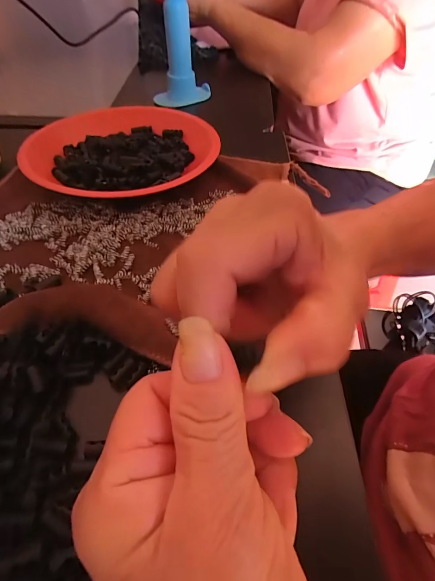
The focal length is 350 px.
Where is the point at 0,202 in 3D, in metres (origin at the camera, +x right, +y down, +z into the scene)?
(-0.217, -0.088, 0.345)

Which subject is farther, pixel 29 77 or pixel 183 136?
pixel 29 77

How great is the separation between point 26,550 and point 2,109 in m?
0.843

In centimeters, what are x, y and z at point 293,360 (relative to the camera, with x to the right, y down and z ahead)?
(2.6, 2.4, 11.6)

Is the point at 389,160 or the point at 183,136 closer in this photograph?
the point at 183,136

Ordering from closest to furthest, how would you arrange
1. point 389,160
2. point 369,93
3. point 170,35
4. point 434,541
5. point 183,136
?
point 434,541
point 183,136
point 170,35
point 369,93
point 389,160

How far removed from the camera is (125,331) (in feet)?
0.720

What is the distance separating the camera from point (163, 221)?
0.306m

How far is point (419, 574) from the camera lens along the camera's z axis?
0.241 m

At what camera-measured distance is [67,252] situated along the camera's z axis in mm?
284

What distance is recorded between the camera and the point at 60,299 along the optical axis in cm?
23.1

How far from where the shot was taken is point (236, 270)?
11.7cm

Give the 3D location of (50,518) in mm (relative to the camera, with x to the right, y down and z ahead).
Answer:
(-77, 105, 159)

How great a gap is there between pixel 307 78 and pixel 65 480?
0.596 meters

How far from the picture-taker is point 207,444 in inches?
3.96

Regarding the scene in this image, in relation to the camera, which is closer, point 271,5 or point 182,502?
point 182,502

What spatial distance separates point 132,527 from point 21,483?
0.111 metres

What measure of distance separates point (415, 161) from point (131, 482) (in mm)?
807

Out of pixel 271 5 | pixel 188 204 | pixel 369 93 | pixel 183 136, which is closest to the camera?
pixel 188 204

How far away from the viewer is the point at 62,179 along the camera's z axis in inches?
13.35

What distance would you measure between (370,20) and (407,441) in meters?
0.546

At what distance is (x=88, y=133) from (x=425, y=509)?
0.486m

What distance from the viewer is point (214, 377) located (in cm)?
10.9
